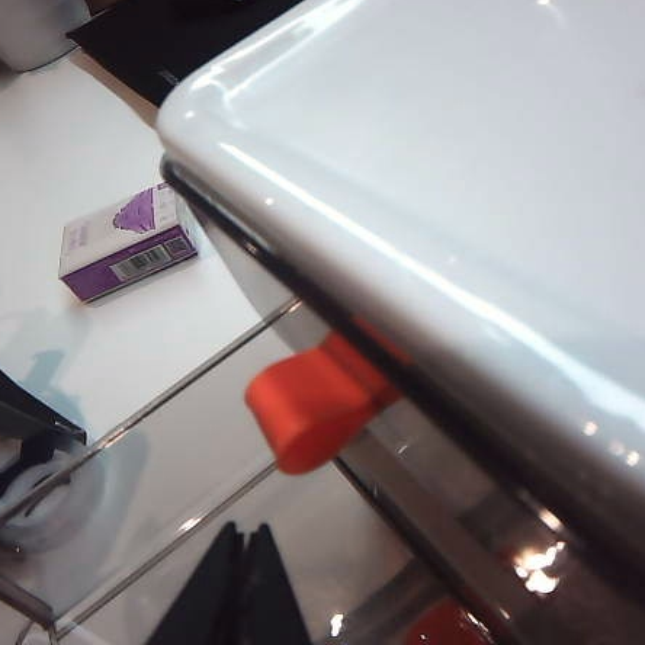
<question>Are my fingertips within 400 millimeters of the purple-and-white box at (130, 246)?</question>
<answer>yep</answer>
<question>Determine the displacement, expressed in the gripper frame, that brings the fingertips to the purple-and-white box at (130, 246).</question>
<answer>97 millimeters left, then 87 millimeters down, then 262 millimeters forward</answer>
